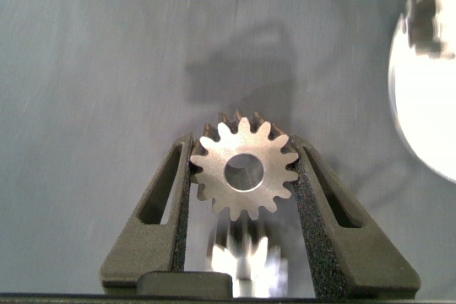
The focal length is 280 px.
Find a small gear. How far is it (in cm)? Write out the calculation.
Pixel: (249, 185)
Endpoints: (244, 117), (244, 209)
Size in the image = 209 - 117 = 92 px
Actual size ≈ 3.7 cm
Distance from the camera = focal length · actual size / size in the image = 280 · 3.7 / 92 = 11.3 cm
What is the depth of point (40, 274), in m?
0.208
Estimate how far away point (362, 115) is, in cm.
16.2
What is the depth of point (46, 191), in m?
0.188
